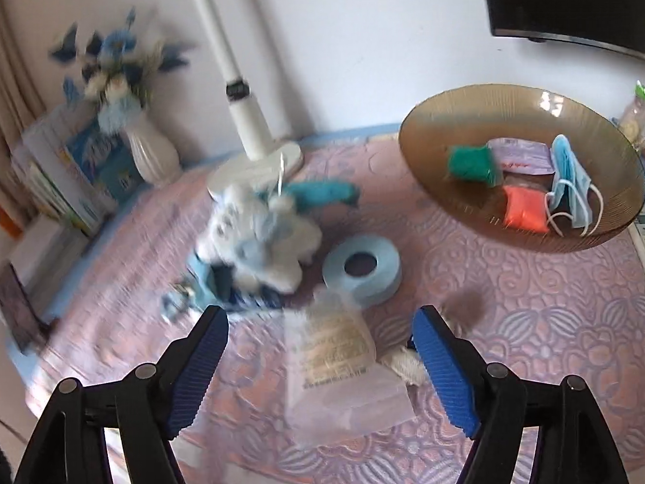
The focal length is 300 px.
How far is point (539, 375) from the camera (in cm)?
15.1
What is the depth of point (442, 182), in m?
0.298
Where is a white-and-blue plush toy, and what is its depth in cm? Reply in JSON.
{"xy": [261, 231], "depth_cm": 22.6}
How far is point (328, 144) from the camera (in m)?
0.465
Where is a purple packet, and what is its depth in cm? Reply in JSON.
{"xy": [522, 154], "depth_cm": 27.9}
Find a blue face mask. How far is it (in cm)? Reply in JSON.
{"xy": [568, 179], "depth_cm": 20.4}
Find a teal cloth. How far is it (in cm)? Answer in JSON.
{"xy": [324, 190], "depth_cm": 23.9}
